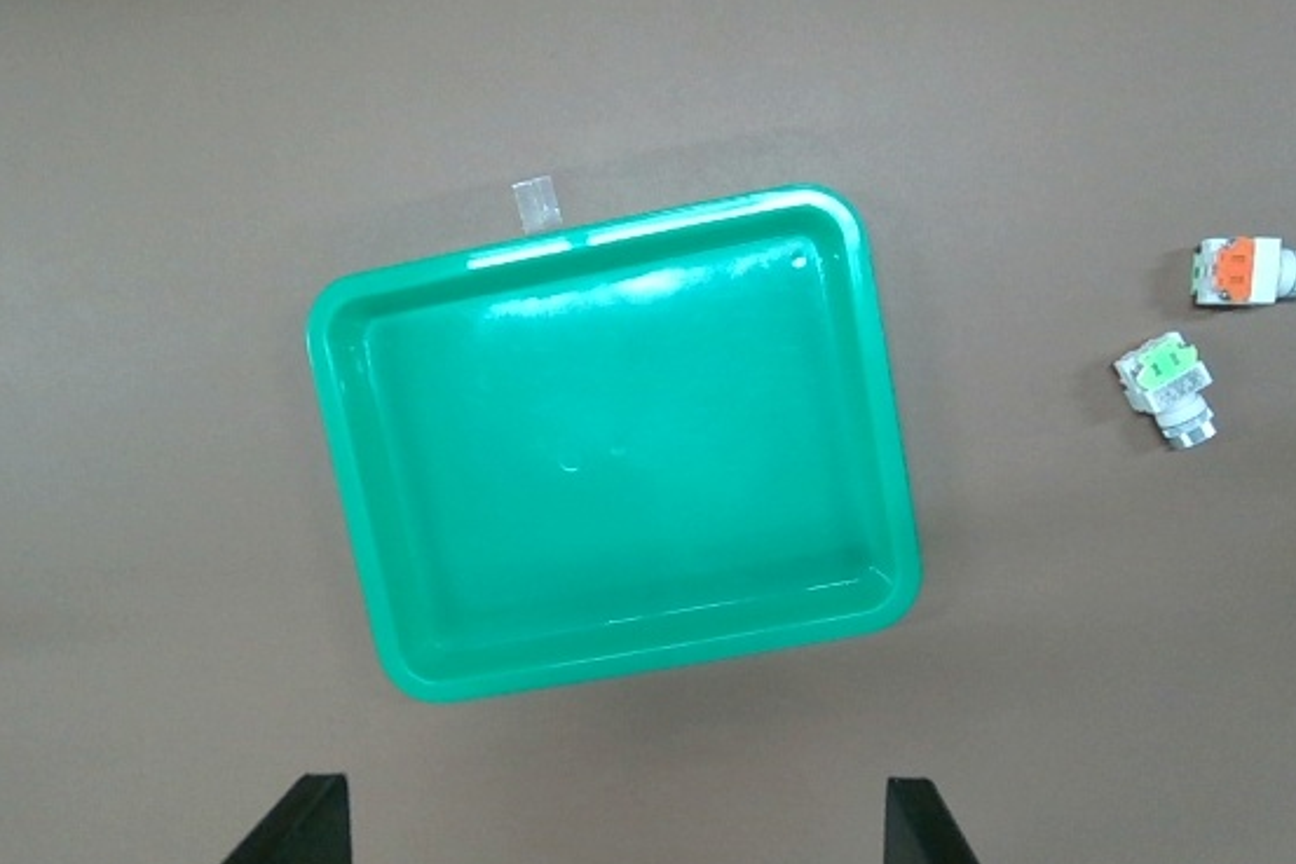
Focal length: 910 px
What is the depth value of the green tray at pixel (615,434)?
Its depth is about 56.2 cm.
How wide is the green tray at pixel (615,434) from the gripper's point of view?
It measures about 32.7 cm.
